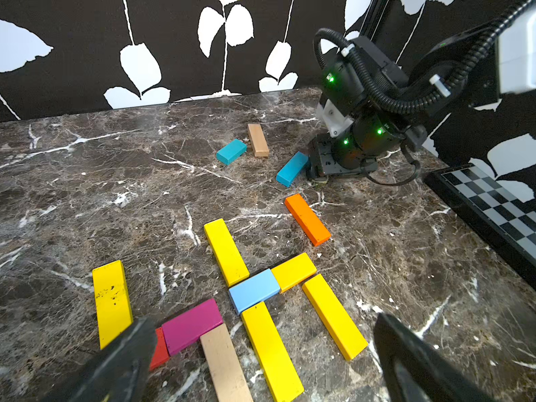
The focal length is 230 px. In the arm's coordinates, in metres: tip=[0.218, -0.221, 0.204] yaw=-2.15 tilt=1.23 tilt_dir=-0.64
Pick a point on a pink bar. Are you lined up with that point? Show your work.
Pink bar: pixel (196, 322)
Where the gripper would land if it went straight down: (230, 382)
Gap right in the image: about -0.043 m
Gap up in the image: about 0.049 m
Image right, in the arm's axes = (cos(yaw), sin(yaw)) = (cos(-2.15), sin(-2.15)) = (-0.547, -0.837)
Image up, in the arm's axes = (-sin(yaw), cos(yaw)) = (0.837, -0.547)
Move = gap right * image right + gap up * image up = -0.043 * (-0.547, -0.837) + 0.049 * (0.837, -0.547) = (0.065, 0.009) m
Target = tip + move = (0.218, -0.221) + (0.065, 0.009) = (0.283, -0.212) m
Length of the move = sqrt(0.065^2 + 0.009^2) = 0.066 m
Lined up (within 0.02 m)? 0.066 >= 0.02, so no
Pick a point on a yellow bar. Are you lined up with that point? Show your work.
Yellow bar: pixel (281, 377)
Where the gripper would land if it went straight down: (230, 382)
Gap right in the image: about 0.051 m
Gap up in the image: about 0.005 m
Image right, in the arm's axes = (cos(yaw), sin(yaw)) = (cos(-2.15), sin(-2.15)) = (-0.547, -0.837)
Image up, in the arm's axes = (-sin(yaw), cos(yaw)) = (0.837, -0.547)
Move = gap right * image right + gap up * image up = 0.051 * (-0.547, -0.837) + 0.005 * (0.837, -0.547) = (-0.024, -0.045) m
Target = tip + move = (0.218, -0.221) + (-0.024, -0.045) = (0.194, -0.266) m
Length of the move = sqrt((-0.024)^2 + (-0.045)^2) = 0.051 m
Lined up (within 0.02 m)? 0.051 >= 0.02, so no
